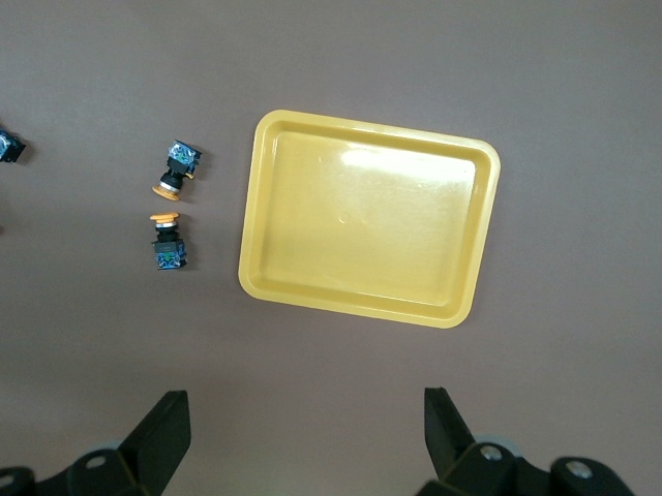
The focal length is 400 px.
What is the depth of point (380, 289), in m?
0.590
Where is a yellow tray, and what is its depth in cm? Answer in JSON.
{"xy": [367, 309], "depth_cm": 56.9}
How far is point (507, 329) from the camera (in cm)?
58.6
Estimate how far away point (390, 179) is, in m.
0.567
